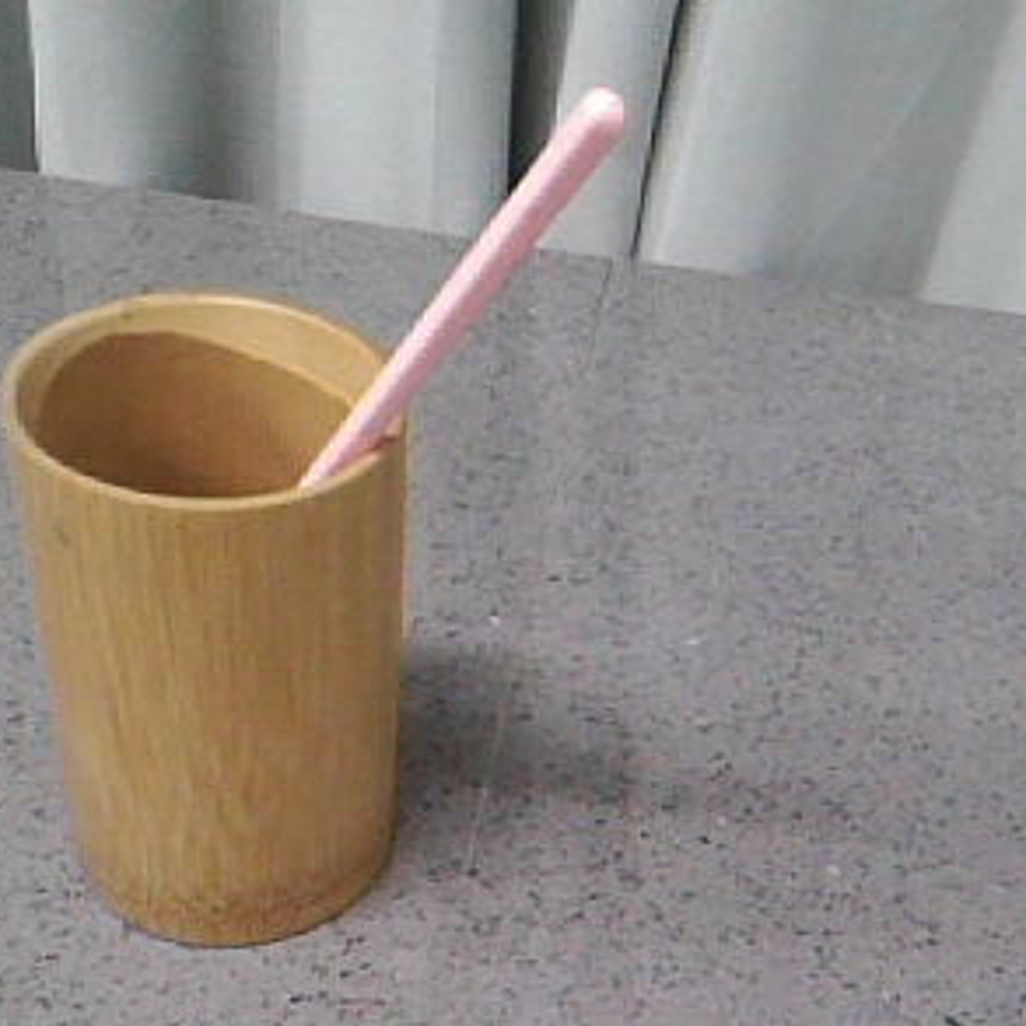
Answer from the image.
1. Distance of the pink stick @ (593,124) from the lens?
roughly 0.272 m
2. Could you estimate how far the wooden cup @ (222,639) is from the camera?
roughly 0.340 m
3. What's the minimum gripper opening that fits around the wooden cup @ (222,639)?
roughly 0.075 m
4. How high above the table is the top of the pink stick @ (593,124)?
roughly 0.210 m
